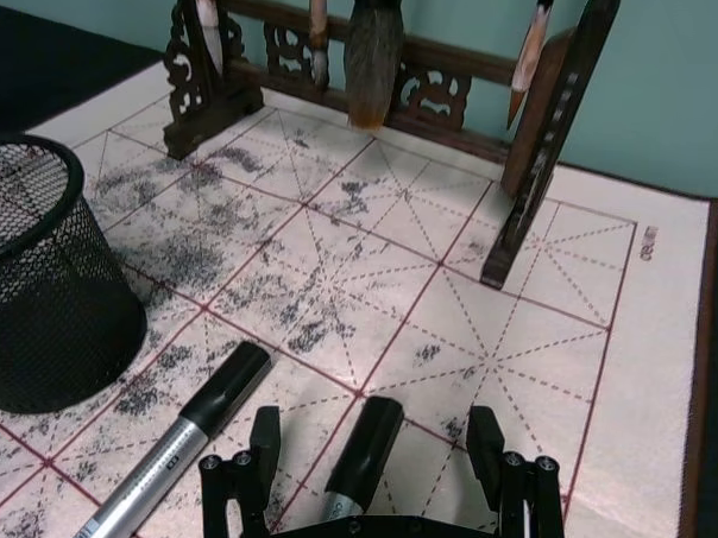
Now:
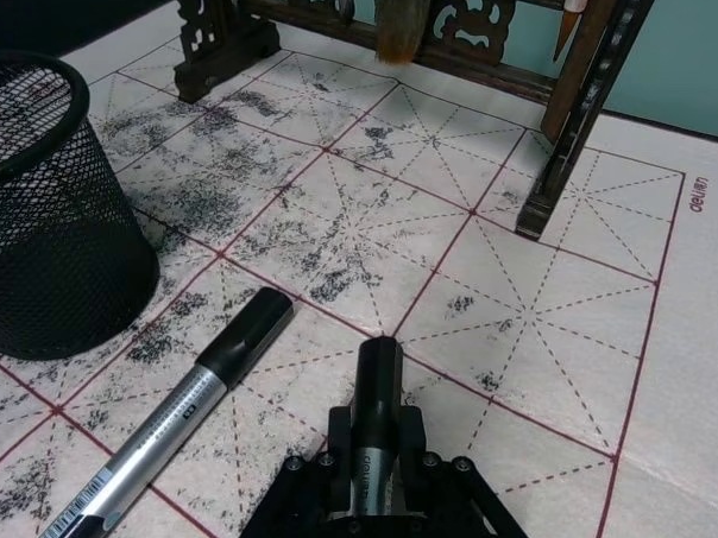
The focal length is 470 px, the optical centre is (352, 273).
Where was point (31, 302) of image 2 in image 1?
[26, 362]
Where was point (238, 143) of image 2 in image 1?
[222, 198]
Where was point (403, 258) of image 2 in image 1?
[375, 309]
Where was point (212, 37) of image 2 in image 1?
[199, 99]
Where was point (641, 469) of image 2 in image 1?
[590, 509]
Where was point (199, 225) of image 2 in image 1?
[184, 279]
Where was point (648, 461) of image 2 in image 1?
[597, 501]
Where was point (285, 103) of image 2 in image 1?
[268, 160]
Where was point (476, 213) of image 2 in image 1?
[443, 264]
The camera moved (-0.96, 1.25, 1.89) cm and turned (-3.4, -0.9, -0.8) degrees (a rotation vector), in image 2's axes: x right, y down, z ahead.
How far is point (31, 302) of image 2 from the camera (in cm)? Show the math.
Match in image 1: (26, 362)
Lens distortion: small
Corrected for the turn = (26, 362) rotated by (3.4, 0.9, 0.8) degrees = (39, 328)
Disparity in y = 328 - 302 = 26 px
Pixels from centre = 328 - 273 = 55 px
Depth = (focal length * move down - pixels from centre * move ahead) / disparity = (470 * 1.25 - 55 * 1.89) / 26 = (587.5 - 103.95) / 26 = 483.55 / 26 = 18.6 cm
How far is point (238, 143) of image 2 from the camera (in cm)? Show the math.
Match in image 1: (222, 198)
Lens distortion: small
Corrected for the turn = (222, 198) rotated by (3.4, 0.9, 0.8) degrees = (230, 168)
Disparity in y = 168 - 143 = 25 px
Pixels from centre = 168 - 273 = -105 px
Depth = (focal length * move down - pixels from centre * move ahead) / disparity = (470 * 1.25 - (-105) * 1.89) / 25 = (587.5 - (-198.45)) / 25 = 785.95 / 25 = 31.4 cm
